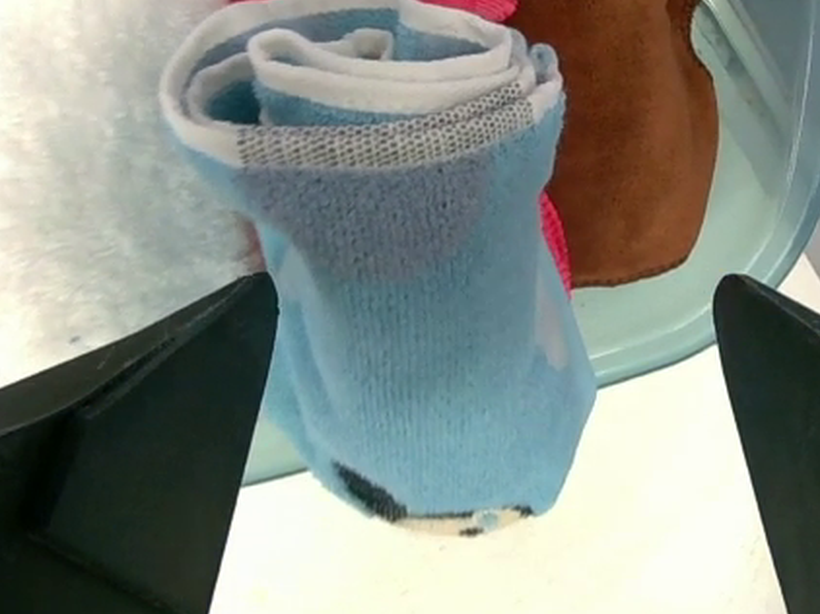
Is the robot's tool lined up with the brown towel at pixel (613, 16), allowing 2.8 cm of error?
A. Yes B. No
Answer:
B
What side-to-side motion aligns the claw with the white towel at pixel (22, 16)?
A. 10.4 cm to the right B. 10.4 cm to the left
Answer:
B
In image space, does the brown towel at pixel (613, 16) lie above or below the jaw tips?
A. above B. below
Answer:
A
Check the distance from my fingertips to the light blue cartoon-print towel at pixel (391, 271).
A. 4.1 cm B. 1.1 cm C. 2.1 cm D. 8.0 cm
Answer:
C
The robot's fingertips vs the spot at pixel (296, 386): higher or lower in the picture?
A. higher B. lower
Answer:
A
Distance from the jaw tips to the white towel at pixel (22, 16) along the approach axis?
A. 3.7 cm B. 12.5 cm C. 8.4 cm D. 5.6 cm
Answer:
D
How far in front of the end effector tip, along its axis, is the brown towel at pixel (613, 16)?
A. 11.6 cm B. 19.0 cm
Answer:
A
